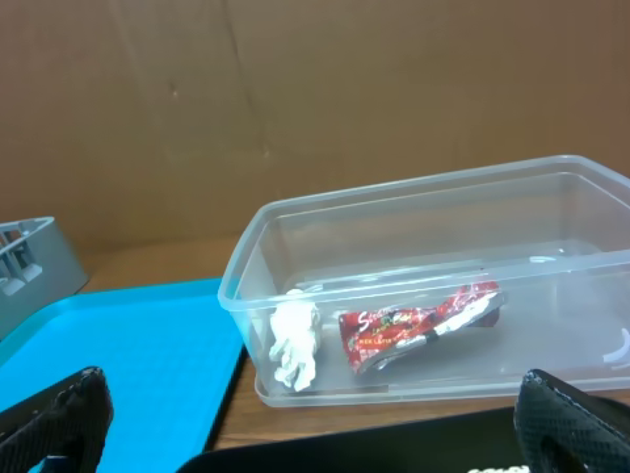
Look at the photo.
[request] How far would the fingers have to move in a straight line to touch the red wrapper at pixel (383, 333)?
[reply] 0.209 meters
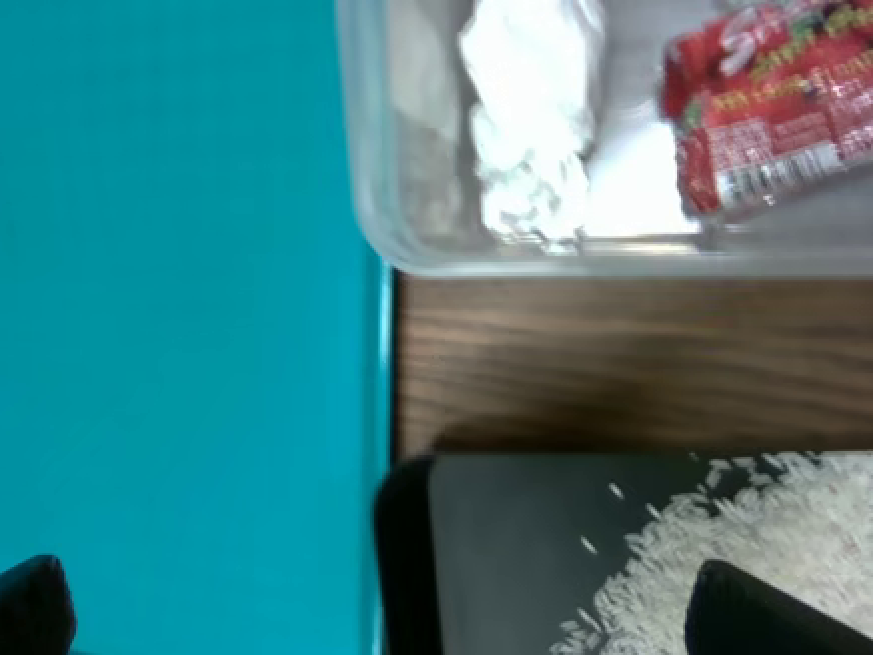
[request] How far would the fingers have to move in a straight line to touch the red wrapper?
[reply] 0.201 meters
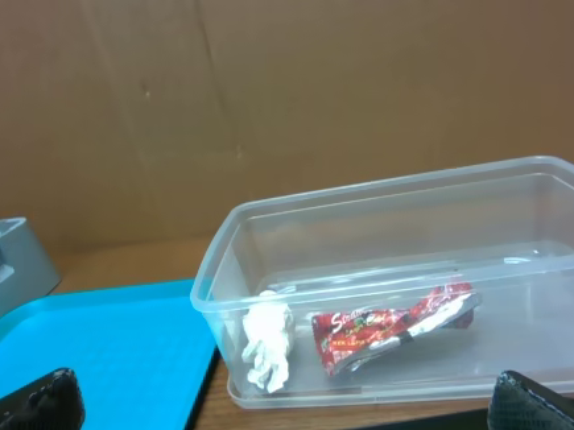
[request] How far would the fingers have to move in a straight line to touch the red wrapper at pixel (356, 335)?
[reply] 0.211 meters
